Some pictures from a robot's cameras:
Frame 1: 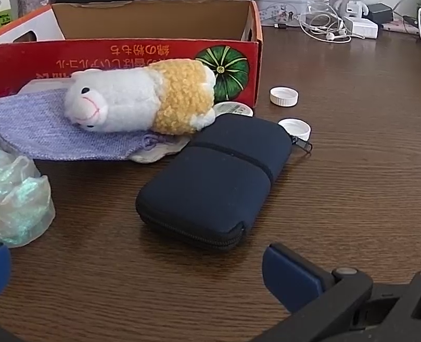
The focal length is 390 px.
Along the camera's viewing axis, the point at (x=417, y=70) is 53.1 cm out.
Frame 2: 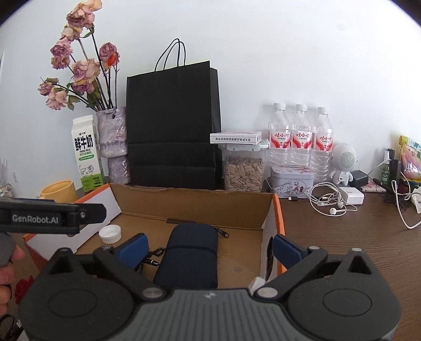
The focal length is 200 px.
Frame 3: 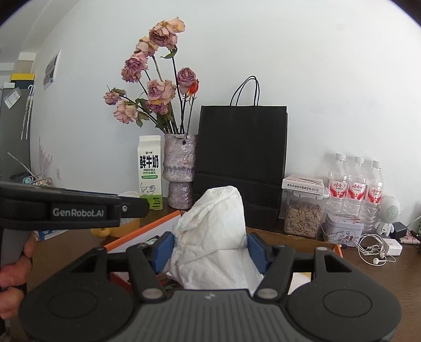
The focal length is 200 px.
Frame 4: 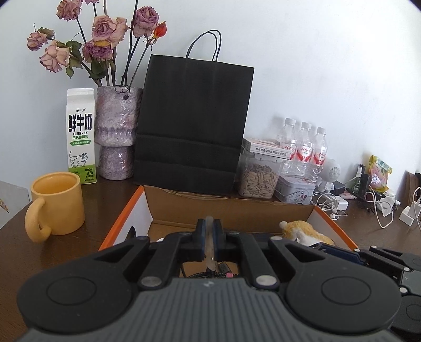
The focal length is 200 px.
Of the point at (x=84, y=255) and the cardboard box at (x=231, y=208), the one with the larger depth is the cardboard box at (x=231, y=208).
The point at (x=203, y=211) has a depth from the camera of 33.3 cm.
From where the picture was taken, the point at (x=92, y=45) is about 27.3 cm away.
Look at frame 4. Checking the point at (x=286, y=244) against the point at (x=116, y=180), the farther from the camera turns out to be the point at (x=116, y=180).
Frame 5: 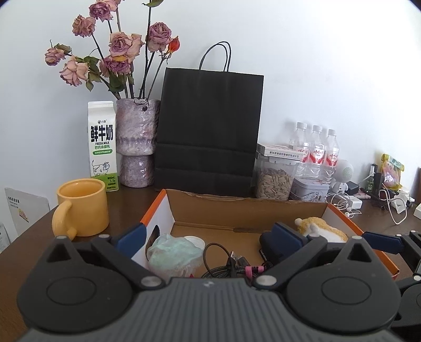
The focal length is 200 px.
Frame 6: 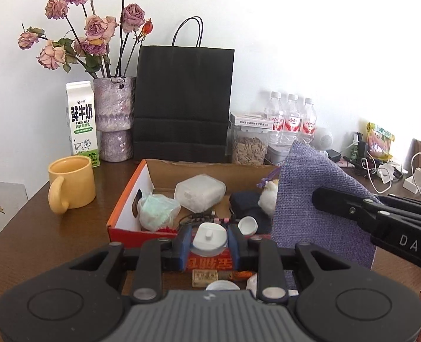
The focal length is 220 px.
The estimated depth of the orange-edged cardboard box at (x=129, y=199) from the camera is 30.5 cm.
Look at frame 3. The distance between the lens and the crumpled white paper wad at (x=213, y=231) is 13.3 cm.
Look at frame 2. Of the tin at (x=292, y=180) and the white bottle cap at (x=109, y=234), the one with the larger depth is the tin.
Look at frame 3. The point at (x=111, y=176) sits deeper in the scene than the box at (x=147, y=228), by 58.5 cm.
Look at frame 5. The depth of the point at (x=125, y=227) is 33.1 cm.
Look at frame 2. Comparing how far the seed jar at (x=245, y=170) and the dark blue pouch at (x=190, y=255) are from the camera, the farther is the seed jar.
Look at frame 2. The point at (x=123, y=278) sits 6.1 cm from the camera.
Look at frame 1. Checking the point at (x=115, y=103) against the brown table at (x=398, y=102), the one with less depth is the point at (x=115, y=103).
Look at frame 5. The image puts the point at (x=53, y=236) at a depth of 25.4 cm.
